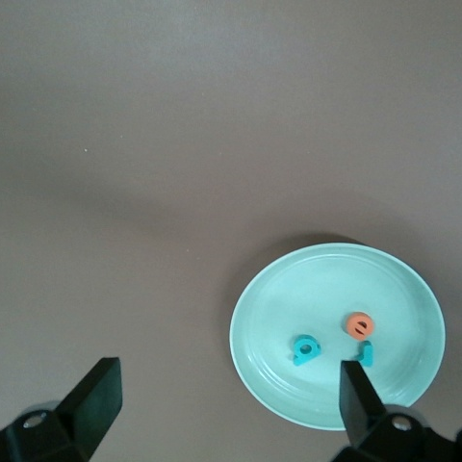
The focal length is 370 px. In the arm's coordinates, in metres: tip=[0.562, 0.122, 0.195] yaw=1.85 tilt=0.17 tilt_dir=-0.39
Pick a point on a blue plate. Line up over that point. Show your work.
Blue plate: at (306, 294)
Where the gripper would land: (266, 244)
Error right in the image ≈ 0.039 m
Error up in the image ≈ -0.048 m
Image right, in the arm's axes = (cos(yaw), sin(yaw)) = (cos(1.85), sin(1.85)) = (-0.276, 0.961)
Image up, in the arm's axes = (-sin(yaw), cos(yaw)) = (-0.961, -0.276)
Move = error right × image right + error up × image up = 0.039 × (-0.276, 0.961) + (-0.048) × (-0.961, -0.276) = (0.035, 0.051) m
Target = tip + move = (0.562, 0.122) + (0.035, 0.051) = (0.597, 0.173) m
Length of the move = √(0.035² + 0.051²) = 0.062 m
Already lined up (within 0.02 m)? 0.062 ≥ 0.02, so no
